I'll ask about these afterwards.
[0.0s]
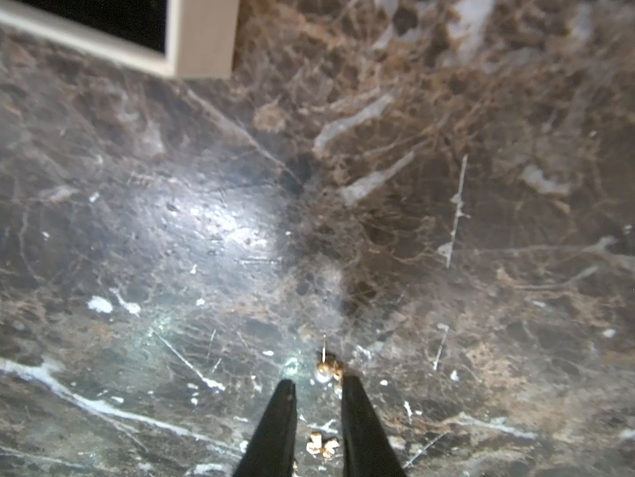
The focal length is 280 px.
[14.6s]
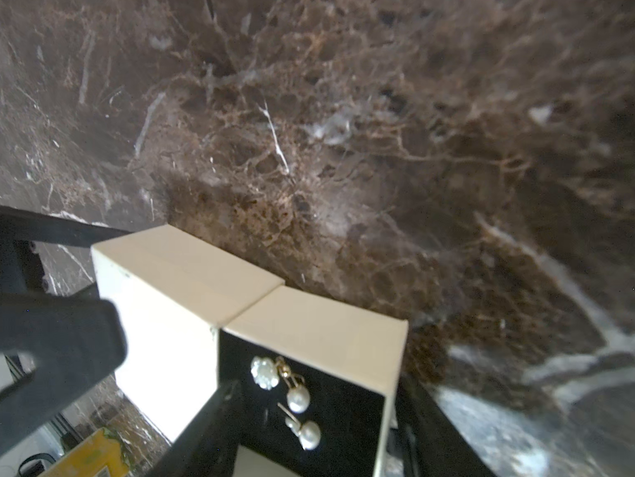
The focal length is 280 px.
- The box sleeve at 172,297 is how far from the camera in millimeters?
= 100
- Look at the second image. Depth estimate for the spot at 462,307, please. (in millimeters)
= 87
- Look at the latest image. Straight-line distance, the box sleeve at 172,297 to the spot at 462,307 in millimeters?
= 98
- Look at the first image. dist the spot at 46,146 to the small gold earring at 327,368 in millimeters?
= 120
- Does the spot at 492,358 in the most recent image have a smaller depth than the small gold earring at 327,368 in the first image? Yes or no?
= yes
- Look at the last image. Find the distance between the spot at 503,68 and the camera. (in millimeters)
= 67
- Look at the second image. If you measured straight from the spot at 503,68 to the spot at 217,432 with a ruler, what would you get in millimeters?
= 113
